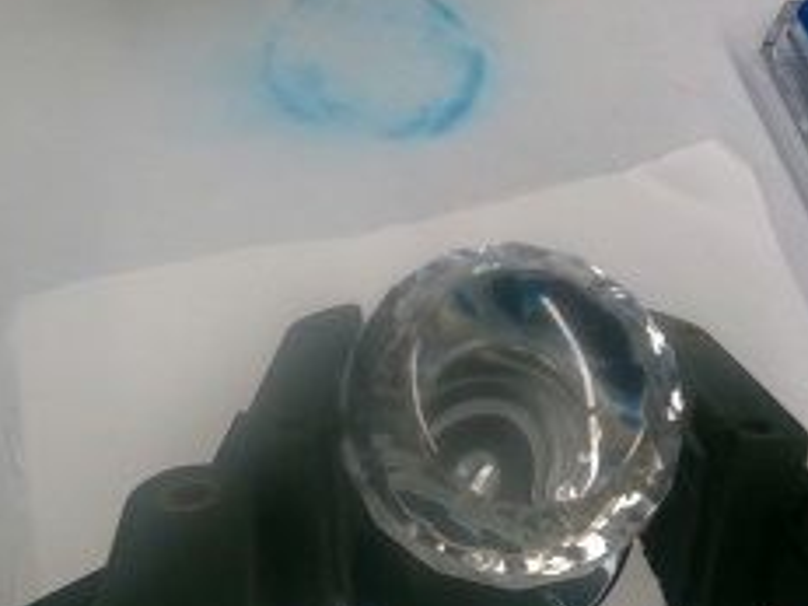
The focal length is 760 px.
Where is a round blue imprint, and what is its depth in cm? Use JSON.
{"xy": [376, 64], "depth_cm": 16.7}
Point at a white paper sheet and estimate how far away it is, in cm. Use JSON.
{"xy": [145, 345], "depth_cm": 14.2}
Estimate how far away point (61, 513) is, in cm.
13.1
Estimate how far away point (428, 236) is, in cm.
15.2
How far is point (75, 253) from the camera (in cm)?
14.9
